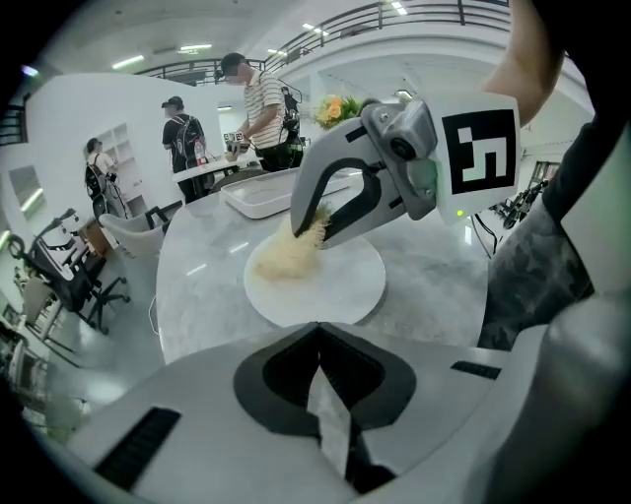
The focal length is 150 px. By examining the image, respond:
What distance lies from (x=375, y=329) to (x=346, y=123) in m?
0.161

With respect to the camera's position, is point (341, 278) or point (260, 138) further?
point (260, 138)

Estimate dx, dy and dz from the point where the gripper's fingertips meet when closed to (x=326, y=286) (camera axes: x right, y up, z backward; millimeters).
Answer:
(1, 18, -36)

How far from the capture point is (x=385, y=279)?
15.3cm

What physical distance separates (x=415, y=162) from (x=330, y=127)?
1.710 ft

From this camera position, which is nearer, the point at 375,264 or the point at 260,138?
the point at 375,264

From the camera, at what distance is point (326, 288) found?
143 millimetres

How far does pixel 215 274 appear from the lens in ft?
0.519

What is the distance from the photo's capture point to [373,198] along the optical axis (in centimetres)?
12.1

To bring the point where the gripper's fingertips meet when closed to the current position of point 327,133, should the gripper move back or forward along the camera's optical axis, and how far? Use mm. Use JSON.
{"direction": "back", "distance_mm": 22}

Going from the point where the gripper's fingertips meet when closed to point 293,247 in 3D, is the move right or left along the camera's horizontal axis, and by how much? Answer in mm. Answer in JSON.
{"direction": "left", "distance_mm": 31}

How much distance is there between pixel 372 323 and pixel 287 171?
50.0 cm

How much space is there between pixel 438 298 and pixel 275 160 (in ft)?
4.345

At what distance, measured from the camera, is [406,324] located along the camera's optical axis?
0.383ft

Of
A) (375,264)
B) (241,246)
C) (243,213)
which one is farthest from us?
(243,213)

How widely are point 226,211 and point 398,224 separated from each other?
1.156ft

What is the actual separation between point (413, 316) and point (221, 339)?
0.573ft

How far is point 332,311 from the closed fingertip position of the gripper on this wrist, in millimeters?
16

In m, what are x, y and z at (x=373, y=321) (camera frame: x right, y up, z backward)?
(0.049, -0.063, -0.121)

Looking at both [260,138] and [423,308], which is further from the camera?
[260,138]

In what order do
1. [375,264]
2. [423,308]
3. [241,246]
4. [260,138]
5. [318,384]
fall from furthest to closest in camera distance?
1. [260,138]
2. [241,246]
3. [375,264]
4. [423,308]
5. [318,384]

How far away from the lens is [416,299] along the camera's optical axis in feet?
0.444

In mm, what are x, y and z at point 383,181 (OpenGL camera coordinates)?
(51, 55, -106)

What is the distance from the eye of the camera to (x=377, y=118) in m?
0.072

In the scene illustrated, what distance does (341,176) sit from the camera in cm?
41.0

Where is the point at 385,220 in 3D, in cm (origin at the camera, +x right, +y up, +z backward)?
(6.2, 2.8, -12.8)

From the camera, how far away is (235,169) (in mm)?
1012
